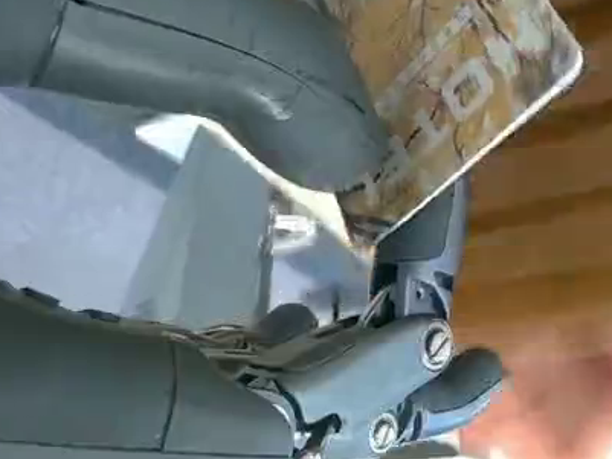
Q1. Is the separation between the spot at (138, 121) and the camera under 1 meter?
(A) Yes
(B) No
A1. B

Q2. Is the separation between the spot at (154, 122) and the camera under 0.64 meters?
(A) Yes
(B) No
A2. B

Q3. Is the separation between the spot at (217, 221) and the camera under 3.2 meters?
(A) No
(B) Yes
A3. B

